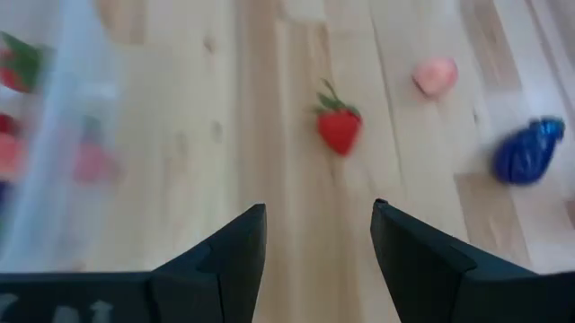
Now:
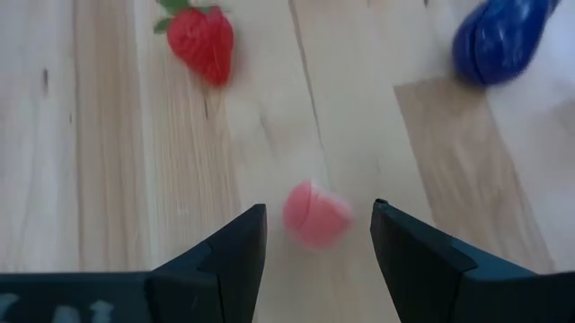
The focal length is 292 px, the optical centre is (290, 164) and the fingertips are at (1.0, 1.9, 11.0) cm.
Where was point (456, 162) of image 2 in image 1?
[489, 230]
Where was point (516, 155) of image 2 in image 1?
[527, 232]
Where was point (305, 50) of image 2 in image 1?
[397, 139]
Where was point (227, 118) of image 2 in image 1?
[345, 177]
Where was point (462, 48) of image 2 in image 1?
[502, 160]
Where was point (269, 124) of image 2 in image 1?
[372, 185]
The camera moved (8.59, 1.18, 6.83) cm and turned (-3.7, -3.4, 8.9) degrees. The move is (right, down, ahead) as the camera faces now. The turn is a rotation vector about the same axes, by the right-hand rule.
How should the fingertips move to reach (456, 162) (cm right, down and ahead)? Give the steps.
Match in image 1: (489, 230)
Lens distortion: small
With the camera's turn undone = (489, 230) rotated by (3.7, 3.4, -8.9) degrees = (520, 179)
Parallax in x = 520 - 456 = 64 px
Pixels from centre = 520 - 290 = 230 px
Depth = (focal length * move right - pixels from centre * move ahead) / parallax = (292 * 8.59 - 230 * 6.83) / 64 = (2508.28 - 1570.9) / 64 = 937.38 / 64 = 14.6 cm
Right of the camera = (x - centre x) * depth / focal length = (456 - 290) * 14.6 / 292 = 8.3 cm
Down from the camera = (y - centre y) * depth / focal length = (162 - 164) * 14.6 / 292 = -0.1 cm
Offset = (right, down, depth) - fingertips = (8.3, -0.1, 14.6) - (1.0, 1.9, 11.0) = (7.3, -2.0, 3.6) cm
Is that point where the fingertips would close? no
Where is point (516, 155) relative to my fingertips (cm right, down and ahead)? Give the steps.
Match in image 1: (527, 232)
Lens distortion: too large to triangulate
Depth by eye ≈ 13.7 cm
Right of the camera = (x - centre x) * depth / focal length = (516 - 290) * 13.7 / 292 = 10.6 cm
Down from the camera = (y - centre y) * depth / focal length = (155 - 164) * 13.7 / 292 = -0.4 cm
Offset = (right, down, depth) - fingertips = (10.6, -0.4, 13.7) - (1.0, 1.9, 11.0) = (9.6, -2.3, 2.7) cm
Is that point where the fingertips would close? no
